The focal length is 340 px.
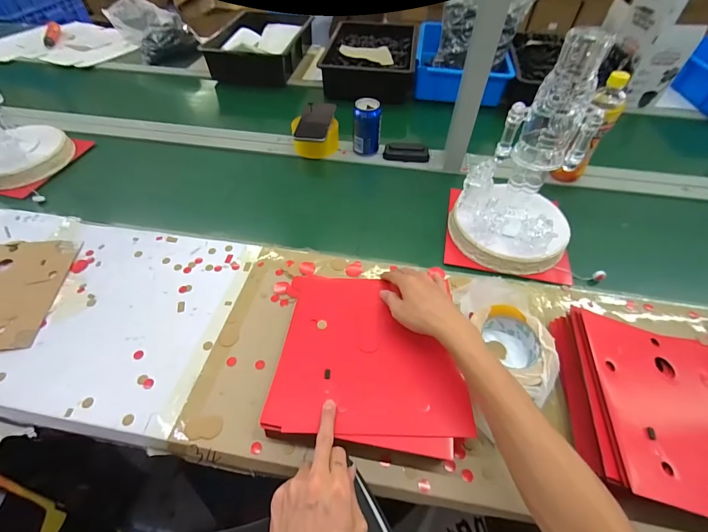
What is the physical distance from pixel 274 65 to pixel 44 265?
0.817 m

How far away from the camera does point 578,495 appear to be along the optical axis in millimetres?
284

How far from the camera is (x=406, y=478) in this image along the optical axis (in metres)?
0.400

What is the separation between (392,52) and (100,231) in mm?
957

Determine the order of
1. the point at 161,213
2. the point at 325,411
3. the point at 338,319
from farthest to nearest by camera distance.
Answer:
the point at 161,213, the point at 338,319, the point at 325,411

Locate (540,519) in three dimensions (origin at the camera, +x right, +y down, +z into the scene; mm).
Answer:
(165, 223, 300)

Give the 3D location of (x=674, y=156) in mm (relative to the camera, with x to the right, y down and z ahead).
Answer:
(1069, -364, 1133)

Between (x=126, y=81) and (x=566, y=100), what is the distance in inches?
56.42

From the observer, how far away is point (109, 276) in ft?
1.959

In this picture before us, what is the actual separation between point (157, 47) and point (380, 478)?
144.4 cm

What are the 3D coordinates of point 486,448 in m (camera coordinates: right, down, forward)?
(0.163, 0.225, 0.418)

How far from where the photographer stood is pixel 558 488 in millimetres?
292

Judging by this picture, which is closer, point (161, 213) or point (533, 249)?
point (533, 249)

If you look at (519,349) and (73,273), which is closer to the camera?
(519,349)

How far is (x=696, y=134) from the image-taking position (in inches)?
41.68

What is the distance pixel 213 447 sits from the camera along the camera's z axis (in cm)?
42.5

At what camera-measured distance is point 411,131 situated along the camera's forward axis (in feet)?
3.597

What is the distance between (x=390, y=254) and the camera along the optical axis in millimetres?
897

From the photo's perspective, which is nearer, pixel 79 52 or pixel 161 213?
pixel 161 213

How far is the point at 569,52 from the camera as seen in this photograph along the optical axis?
0.440 m

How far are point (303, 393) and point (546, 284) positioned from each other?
45.3 cm

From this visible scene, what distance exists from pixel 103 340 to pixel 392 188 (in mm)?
655

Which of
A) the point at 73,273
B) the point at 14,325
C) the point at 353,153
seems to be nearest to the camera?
the point at 14,325
